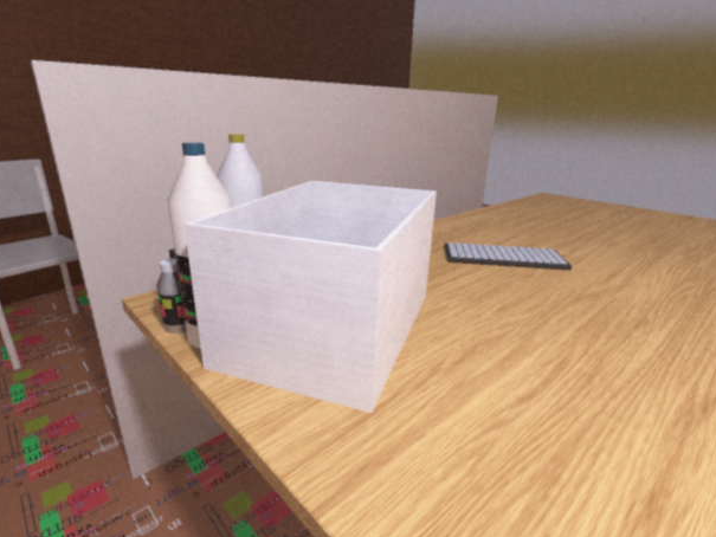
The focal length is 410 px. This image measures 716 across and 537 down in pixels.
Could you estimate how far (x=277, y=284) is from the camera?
0.50 metres

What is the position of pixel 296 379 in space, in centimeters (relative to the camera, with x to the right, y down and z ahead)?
(-8.2, 14.9, 54.4)

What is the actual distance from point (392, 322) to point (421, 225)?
0.639ft

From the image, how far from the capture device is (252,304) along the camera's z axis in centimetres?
52.6

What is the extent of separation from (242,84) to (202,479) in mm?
1228

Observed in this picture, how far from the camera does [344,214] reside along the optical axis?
0.85 meters

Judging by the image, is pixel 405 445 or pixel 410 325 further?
pixel 410 325

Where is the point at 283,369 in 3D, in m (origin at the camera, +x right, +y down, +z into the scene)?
(-0.100, 0.136, 0.546)

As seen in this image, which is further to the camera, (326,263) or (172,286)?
(172,286)

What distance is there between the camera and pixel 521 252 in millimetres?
1103

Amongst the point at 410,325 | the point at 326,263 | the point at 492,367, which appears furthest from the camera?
the point at 410,325

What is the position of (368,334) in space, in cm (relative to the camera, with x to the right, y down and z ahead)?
(1.3, 7.8, 48.2)

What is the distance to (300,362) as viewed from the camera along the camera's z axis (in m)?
0.53

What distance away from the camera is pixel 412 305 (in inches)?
27.83

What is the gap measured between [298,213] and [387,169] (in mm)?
968

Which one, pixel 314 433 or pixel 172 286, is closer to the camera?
pixel 314 433

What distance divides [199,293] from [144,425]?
0.96 meters

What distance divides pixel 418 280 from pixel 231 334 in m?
0.34

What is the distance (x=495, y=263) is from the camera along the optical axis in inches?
40.90

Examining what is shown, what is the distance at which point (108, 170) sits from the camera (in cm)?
100.8

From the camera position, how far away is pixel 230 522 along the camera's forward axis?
116.6 centimetres

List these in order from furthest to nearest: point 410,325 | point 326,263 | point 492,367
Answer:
point 410,325 → point 492,367 → point 326,263

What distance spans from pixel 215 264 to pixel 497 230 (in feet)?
3.50
